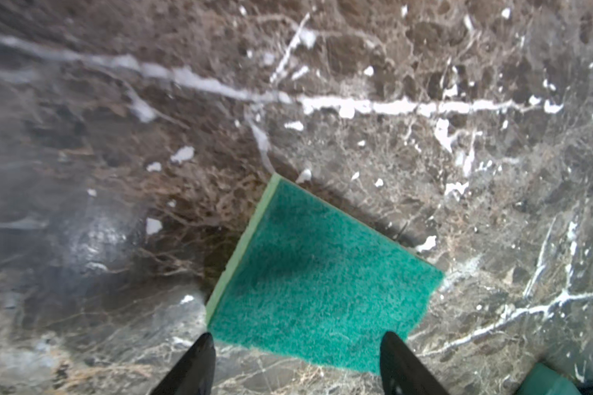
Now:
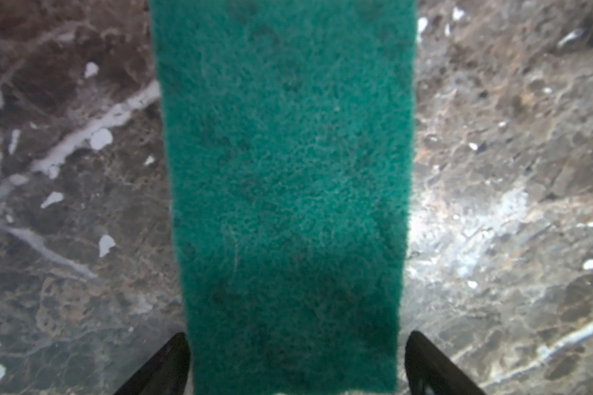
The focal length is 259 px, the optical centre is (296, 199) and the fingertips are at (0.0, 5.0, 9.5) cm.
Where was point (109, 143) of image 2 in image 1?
[349, 118]
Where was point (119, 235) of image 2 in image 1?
[316, 175]
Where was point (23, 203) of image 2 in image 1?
[275, 114]
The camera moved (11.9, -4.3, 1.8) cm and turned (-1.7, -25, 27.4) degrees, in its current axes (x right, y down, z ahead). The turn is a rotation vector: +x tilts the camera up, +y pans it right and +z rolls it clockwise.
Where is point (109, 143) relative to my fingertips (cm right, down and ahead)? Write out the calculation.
In image 1: (349, 118)
Lens distortion: small
Without the rotation = (349, 118) rotated by (1.7, 25, -27.4) degrees = (425, 47)
Shift in x = 425 − 109 = 316 px
Pixels from centre = 425 − 296 = 129 px
Depth = (focal length × move right − pixels from centre × move ahead) ÷ shift = (259 × 11.9 − 129 × 1.8) ÷ 316 = (3082.1 − 232.2) ÷ 316 = 2849.9 ÷ 316 = 9.0 cm
Right of the camera ≈ -6.5 cm
Down from the camera ≈ -1.8 cm
From the fingertips = (right, down, depth) − fingertips = (-6.5, -1.8, 9.0) − (0.0, 5.0, 9.5) = (-6.5, -6.8, -0.5) cm
Would closing now pinch that exact spot? no
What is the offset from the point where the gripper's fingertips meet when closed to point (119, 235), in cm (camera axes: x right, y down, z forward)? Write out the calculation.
In image 1: (316, 175)
Lens distortion: small
Without the rotation = (316, 175) rotated by (1.7, 25, -27.4) degrees = (419, 127)
Shift in x = 419 − 119 = 300 px
Pixels from centre = 419 − 296 = 123 px
Depth = (focal length × move right − pixels from centre × move ahead) ÷ shift = (259 × 11.9 − 123 × 1.8) ÷ 300 = (3082.1 − 221.4) ÷ 300 = 2860.7 ÷ 300 = 9.5 cm
Right of the camera = (x − centre x) × depth ÷ focal length = (119 − 296) × 9.5 ÷ 259 = -6.5 cm
Down from the camera = (y − centre y) × depth ÷ focal length = (235 − 199) × 9.5 ÷ 259 = 1.3 cm
From the fingertips = (right, down, depth) − fingertips = (-6.5, 1.3, 9.5) − (0.0, 5.0, 9.5) = (-6.5, -3.7, 0.0) cm
Would closing now pinch that exact spot? no
